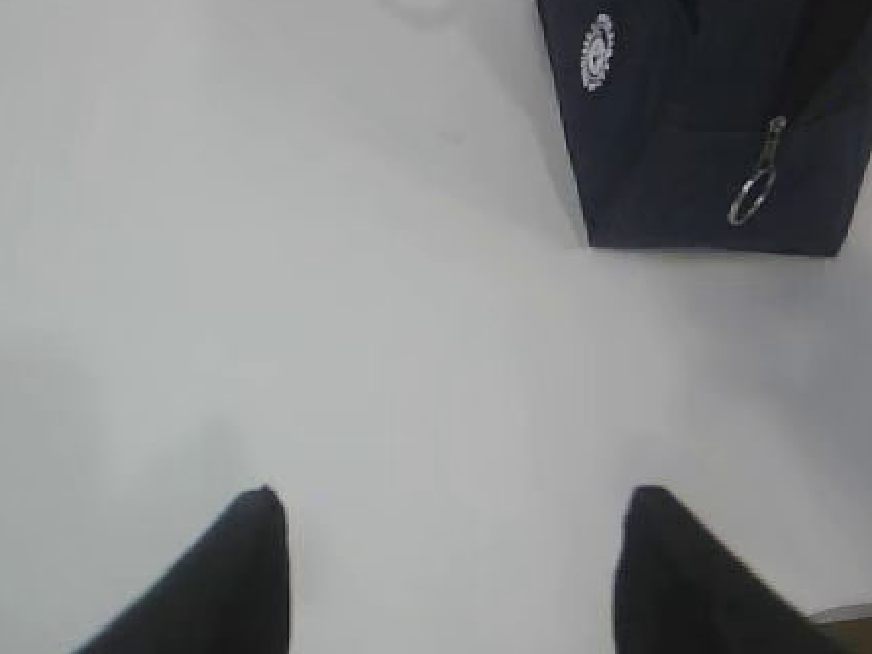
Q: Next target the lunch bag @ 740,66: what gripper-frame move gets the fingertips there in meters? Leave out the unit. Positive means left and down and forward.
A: -0.113, -0.019, +0.294
